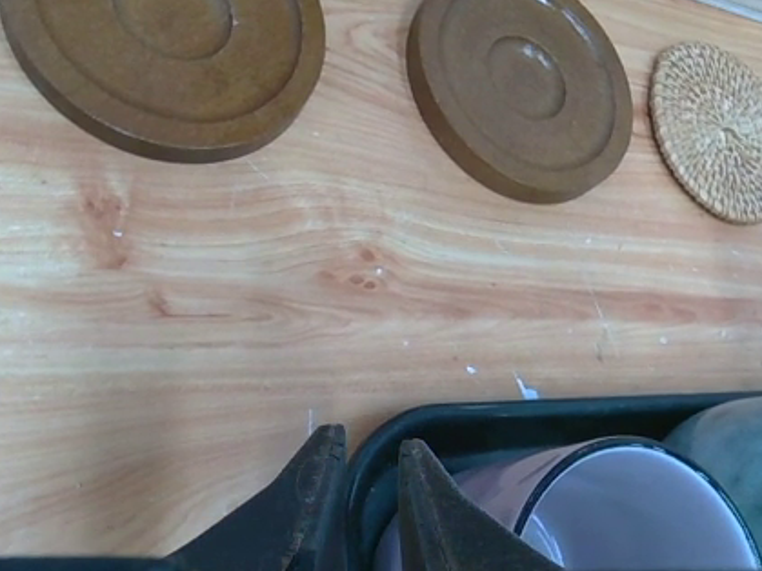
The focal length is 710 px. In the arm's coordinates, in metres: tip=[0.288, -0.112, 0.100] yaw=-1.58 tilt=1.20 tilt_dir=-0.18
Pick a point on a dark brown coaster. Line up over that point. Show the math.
Dark brown coaster: at (170, 33)
Where the gripper would land: (259, 492)
Offset right in the picture ≈ -0.047 m
Offset up in the picture ≈ 0.151 m
Picture right, in the arm's axes = (cos(yaw), sin(yaw)) = (cos(-1.58), sin(-1.58)) = (-0.009, -1.000)
Picture up, in the arm's axes = (-sin(yaw), cos(yaw)) = (1.000, -0.009)
Move = offset right × picture right + offset up × picture up = -0.047 × (-0.009, -1.000) + 0.151 × (1.000, -0.009) = (0.151, 0.046) m
New position = tip + move = (0.288, -0.112) + (0.151, 0.046) = (0.439, -0.066) m
Distance to move = √(0.151² + 0.046²) = 0.158 m
Lined up already (within 0.02 m)? 0.158 ≥ 0.02, so no
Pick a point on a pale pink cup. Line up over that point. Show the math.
Pale pink cup: at (606, 502)
Where the gripper would land: (259, 492)
Offset right in the picture ≈ 0.091 m
Offset up in the picture ≈ -0.003 m
Picture right, in the arm's axes = (cos(yaw), sin(yaw)) = (cos(-1.58), sin(-1.58)) = (-0.009, -1.000)
Picture up, in the arm's axes = (-sin(yaw), cos(yaw)) = (1.000, -0.009)
Move = offset right × picture right + offset up × picture up = 0.091 × (-0.009, -1.000) + (-0.003) × (1.000, -0.009) = (-0.004, -0.091) m
New position = tip + move = (0.288, -0.112) + (-0.004, -0.091) = (0.284, -0.203) m
Distance to move = √((-0.004)² + (-0.091)²) = 0.091 m
Lined up already (within 0.02 m)? 0.091 ≥ 0.02, so no
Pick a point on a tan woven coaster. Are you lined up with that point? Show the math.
Tan woven coaster: at (719, 133)
Where the gripper would land: (259, 492)
Offset right in the picture ≈ 0.217 m
Offset up in the picture ≈ 0.190 m
Picture right, in the arm's axes = (cos(yaw), sin(yaw)) = (cos(-1.58), sin(-1.58)) = (-0.009, -1.000)
Picture up, in the arm's axes = (-sin(yaw), cos(yaw)) = (1.000, -0.009)
Move = offset right × picture right + offset up × picture up = 0.217 × (-0.009, -1.000) + 0.190 × (1.000, -0.009) = (0.188, -0.219) m
New position = tip + move = (0.288, -0.112) + (0.188, -0.219) = (0.476, -0.331) m
Distance to move = √(0.188² + (-0.219)²) = 0.289 m
Lined up (within 0.02 m)? 0.289 ≥ 0.02, so no
